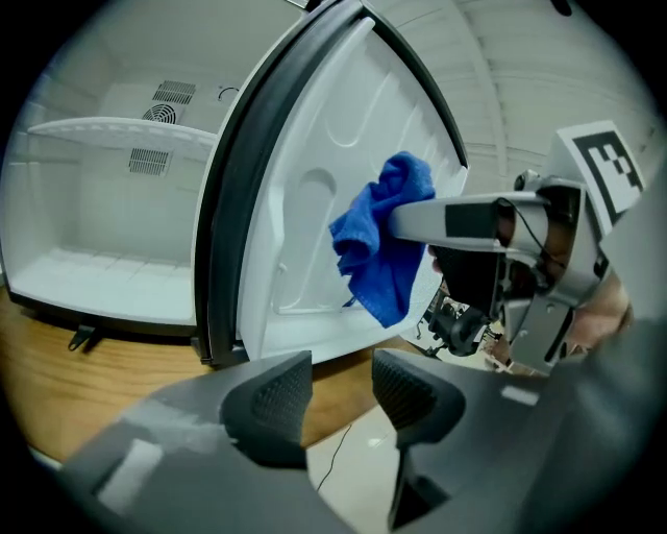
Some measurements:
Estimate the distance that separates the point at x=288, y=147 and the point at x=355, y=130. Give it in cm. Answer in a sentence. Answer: A string stretched from the point at x=288, y=147 to the point at x=355, y=130 would measure 8.3cm.
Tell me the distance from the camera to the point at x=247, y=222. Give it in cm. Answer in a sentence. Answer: The z-distance from the camera to the point at x=247, y=222 is 10.9cm.
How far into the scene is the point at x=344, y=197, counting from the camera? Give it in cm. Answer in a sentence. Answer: Relative to the camera, the point at x=344, y=197 sits at a depth of 15.4cm.
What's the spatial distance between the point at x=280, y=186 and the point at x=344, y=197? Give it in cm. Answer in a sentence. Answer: The vector from the point at x=280, y=186 to the point at x=344, y=197 has a length of 7.5cm.
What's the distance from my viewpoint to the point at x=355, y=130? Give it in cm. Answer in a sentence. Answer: By my estimate, the point at x=355, y=130 is 12.5cm from the camera.
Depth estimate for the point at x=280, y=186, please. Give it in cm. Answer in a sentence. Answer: Relative to the camera, the point at x=280, y=186 sits at a depth of 9.8cm.
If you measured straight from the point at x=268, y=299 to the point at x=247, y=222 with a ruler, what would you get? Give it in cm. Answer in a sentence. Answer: Measured point to point, the point at x=268, y=299 and the point at x=247, y=222 are 6.3cm apart.
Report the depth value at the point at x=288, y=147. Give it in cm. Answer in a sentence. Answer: From the lens, the point at x=288, y=147 is about 8.9cm away.
